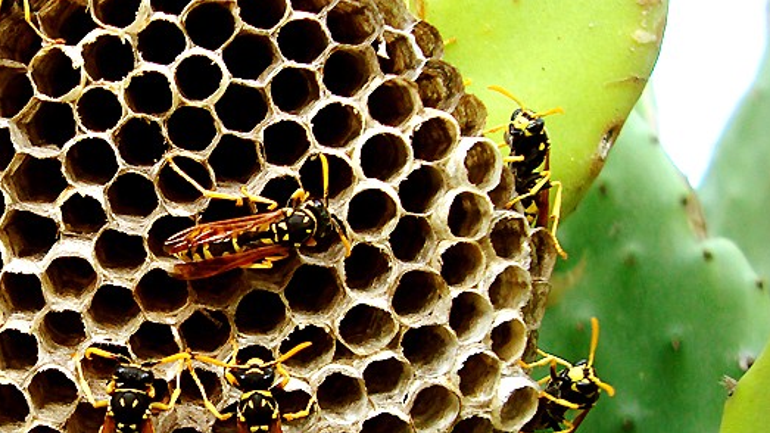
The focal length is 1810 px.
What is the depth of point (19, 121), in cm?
17.3
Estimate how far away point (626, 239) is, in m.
0.233
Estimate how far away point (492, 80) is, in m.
0.193
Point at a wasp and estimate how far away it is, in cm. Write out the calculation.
Position in the image: (255, 234)
Edge pixels: (170, 254), (330, 212)
Span in pixels = sqrt((330 - 170)^2 + (254 - 212)^2) = 165 px
Physical span ≈ 1.5 cm
Distance from the camera = focal length * physical span / span in pixels = 1810 * 1.5 / 165 = 16.5 cm
